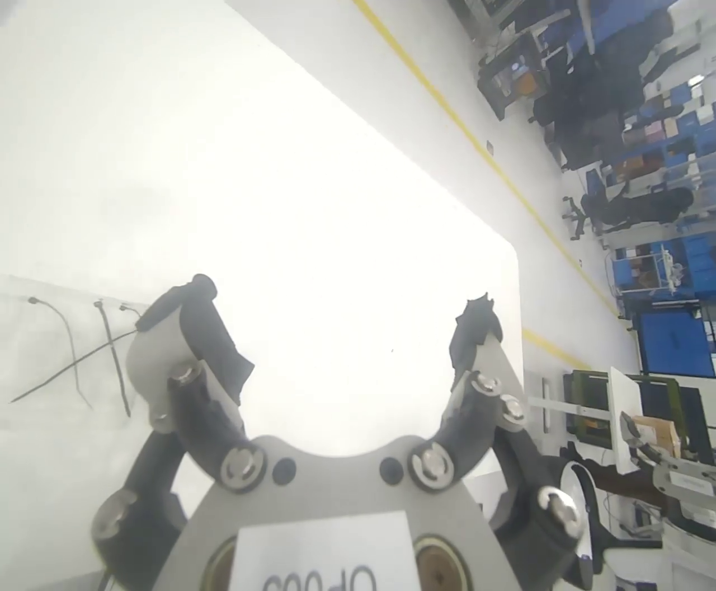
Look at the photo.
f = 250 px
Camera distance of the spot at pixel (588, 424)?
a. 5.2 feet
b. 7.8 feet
b.
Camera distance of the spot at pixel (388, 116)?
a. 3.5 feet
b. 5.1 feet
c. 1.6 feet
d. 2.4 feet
b.
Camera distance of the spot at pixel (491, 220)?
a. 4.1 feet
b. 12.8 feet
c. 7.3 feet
c.
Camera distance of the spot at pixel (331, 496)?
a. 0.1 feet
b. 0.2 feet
b.
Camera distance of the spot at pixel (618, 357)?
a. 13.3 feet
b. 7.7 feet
a.
